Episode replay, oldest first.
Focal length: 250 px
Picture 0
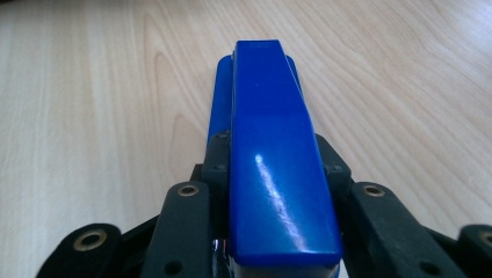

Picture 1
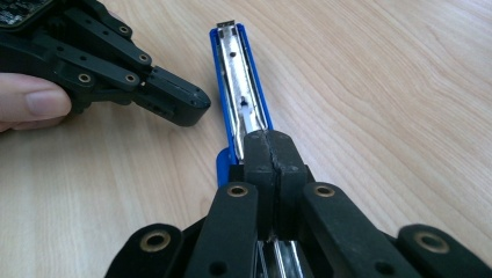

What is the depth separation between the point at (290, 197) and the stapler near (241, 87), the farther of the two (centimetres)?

7.6 centimeters

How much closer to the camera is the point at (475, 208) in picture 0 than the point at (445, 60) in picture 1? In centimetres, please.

7.0 centimeters

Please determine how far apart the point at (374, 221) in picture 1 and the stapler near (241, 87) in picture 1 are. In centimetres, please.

10.7 centimeters

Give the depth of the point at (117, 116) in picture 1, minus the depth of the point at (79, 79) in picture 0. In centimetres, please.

3.0 centimeters

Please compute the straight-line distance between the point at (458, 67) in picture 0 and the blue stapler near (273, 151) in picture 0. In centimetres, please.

17.1 centimeters

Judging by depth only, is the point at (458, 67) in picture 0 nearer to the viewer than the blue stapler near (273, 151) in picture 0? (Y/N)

N

